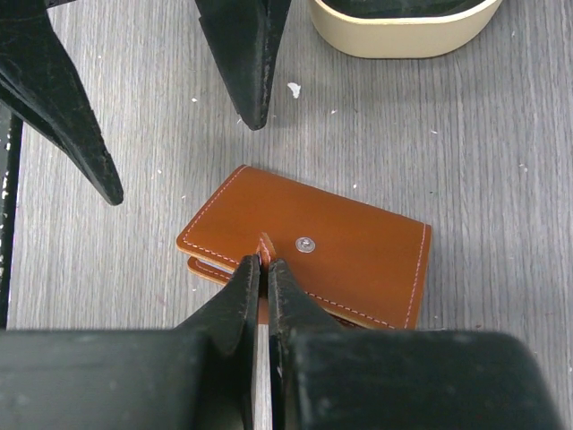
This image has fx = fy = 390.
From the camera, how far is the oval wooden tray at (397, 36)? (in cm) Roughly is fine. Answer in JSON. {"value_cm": 19}
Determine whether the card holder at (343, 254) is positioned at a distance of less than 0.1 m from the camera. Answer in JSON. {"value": false}
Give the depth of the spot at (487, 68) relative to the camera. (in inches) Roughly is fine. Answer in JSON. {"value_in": 8}
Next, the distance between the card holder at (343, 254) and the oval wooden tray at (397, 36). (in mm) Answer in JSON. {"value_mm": 109}
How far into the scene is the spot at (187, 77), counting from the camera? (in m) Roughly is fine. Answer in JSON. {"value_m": 0.24}
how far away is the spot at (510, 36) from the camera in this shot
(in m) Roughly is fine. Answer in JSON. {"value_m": 0.21}
